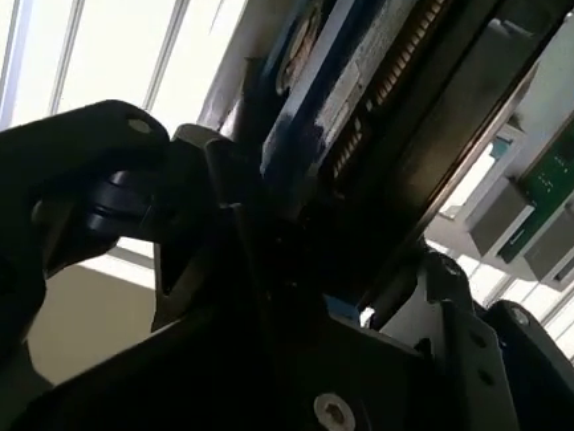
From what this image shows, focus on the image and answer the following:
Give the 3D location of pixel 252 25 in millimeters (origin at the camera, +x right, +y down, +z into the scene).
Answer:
(-14, -80, 215)

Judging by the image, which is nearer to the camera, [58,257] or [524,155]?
[58,257]

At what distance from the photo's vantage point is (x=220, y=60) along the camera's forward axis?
0.748 feet

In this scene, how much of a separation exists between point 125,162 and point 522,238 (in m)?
0.204

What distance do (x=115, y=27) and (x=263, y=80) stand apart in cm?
7.7

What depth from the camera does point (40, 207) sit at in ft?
0.267

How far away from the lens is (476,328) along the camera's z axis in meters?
0.095

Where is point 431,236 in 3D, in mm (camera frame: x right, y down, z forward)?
(75, 11, 272)

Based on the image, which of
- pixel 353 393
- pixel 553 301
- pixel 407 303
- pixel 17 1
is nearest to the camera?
pixel 353 393

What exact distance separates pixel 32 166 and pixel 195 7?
15.6cm

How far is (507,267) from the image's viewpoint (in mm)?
283

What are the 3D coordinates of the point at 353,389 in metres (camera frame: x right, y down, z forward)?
(0.009, 0.024, 0.072)

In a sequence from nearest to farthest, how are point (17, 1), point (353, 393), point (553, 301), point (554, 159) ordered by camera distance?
point (353, 393), point (17, 1), point (554, 159), point (553, 301)

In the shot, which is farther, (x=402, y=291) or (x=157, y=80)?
(x=157, y=80)

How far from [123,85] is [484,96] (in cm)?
19.7

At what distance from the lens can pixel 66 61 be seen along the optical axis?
22.9 cm

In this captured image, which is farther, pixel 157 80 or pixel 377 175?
pixel 157 80

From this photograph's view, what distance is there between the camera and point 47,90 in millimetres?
237

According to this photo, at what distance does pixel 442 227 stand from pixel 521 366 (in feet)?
0.555

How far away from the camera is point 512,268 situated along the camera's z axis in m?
0.284

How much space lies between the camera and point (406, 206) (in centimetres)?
8.9

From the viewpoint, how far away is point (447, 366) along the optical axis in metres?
0.083
